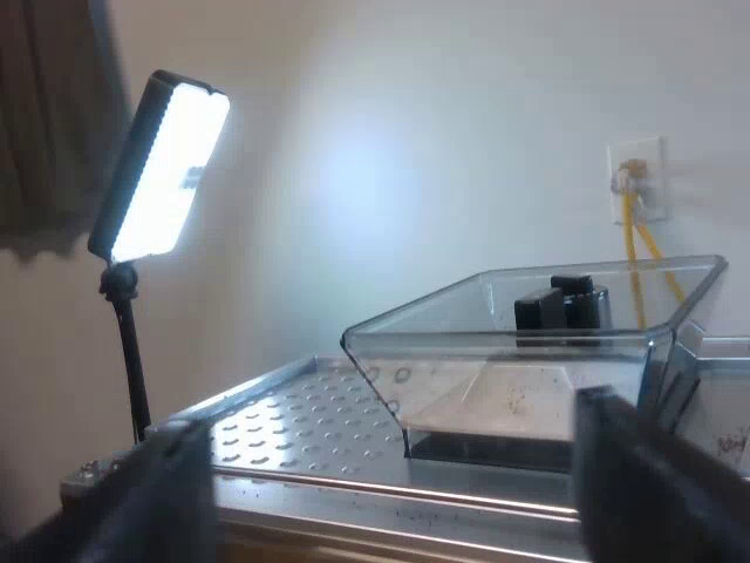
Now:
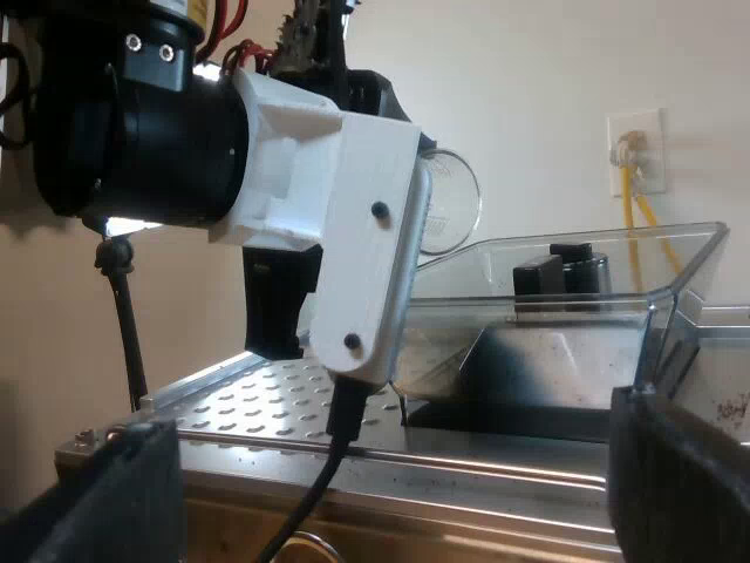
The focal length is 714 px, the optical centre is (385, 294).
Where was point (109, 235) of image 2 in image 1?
[114, 261]
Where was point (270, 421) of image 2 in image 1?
[273, 453]
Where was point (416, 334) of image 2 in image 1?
[418, 366]
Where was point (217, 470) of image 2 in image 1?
[221, 503]
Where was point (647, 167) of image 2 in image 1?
[648, 195]
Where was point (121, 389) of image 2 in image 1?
[123, 415]
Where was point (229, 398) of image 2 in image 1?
[233, 428]
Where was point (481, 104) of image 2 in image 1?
[482, 133]
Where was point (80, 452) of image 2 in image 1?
[85, 483]
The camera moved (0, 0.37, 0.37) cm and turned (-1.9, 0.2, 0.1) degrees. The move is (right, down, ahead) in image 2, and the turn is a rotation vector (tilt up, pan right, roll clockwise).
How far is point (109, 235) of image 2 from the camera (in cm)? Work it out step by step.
In image 1: (114, 261)
Lens distortion: small
With the camera's turn undone = (114, 261) rotated by (1.9, -0.2, -0.1) degrees = (110, 238)
Shift in y = 238 − 235 = 3 px, too small to triangulate
Depth ≈ 87.3 cm
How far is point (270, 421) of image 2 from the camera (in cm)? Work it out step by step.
In image 1: (273, 453)
Lens distortion: small
With the camera's turn undone = (273, 453) rotated by (1.9, -0.2, -0.1) degrees = (271, 429)
Shift in y = 429 − 421 = 8 px, too small to triangulate
Depth ≈ 34.2 cm
